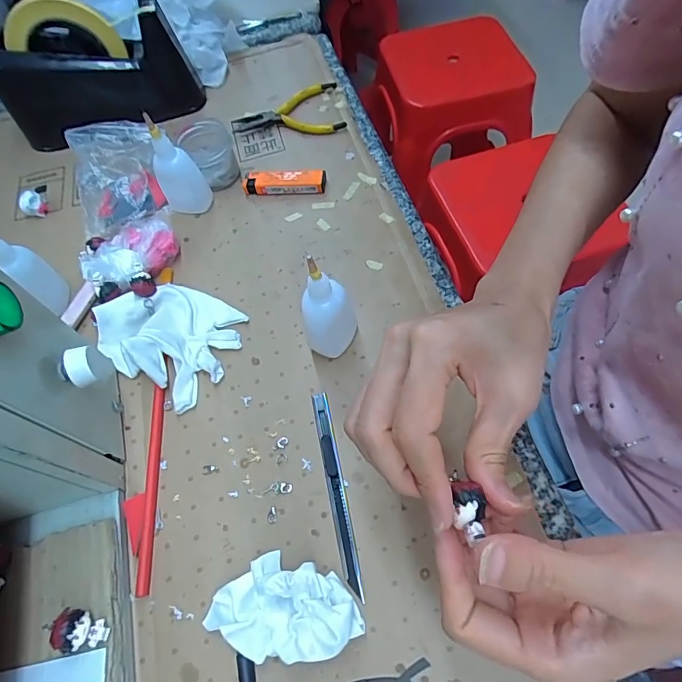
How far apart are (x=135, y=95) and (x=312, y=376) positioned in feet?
1.413

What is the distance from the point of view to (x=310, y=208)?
1.424 ft

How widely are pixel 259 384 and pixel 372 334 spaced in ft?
0.321

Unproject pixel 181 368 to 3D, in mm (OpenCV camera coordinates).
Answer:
(-125, 21, 353)

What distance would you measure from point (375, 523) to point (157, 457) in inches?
6.54

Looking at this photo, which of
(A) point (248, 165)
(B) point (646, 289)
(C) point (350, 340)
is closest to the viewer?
(B) point (646, 289)

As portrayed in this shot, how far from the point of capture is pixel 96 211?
45.5 cm

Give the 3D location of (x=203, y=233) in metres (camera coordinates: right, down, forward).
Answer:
(-0.135, -0.105, 0.442)

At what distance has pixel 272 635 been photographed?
0.257m

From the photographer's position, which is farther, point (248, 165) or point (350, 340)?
point (248, 165)

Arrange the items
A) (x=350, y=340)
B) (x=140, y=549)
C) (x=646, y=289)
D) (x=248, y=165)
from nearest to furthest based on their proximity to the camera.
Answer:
(x=646, y=289)
(x=140, y=549)
(x=350, y=340)
(x=248, y=165)

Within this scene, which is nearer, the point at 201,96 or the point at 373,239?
the point at 373,239

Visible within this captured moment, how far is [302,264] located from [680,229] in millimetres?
276

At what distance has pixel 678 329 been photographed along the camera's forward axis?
22.4cm

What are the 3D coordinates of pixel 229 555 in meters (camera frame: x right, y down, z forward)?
(-0.073, 0.141, 0.296)

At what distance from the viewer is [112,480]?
1.047 ft

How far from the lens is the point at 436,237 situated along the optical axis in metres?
0.844

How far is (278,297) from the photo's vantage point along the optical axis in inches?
15.41

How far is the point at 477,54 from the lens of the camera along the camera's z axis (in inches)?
41.88

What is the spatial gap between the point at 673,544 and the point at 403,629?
6.28 inches

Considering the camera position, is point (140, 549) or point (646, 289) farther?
point (140, 549)

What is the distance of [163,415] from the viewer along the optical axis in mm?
350

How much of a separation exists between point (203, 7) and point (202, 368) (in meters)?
0.506
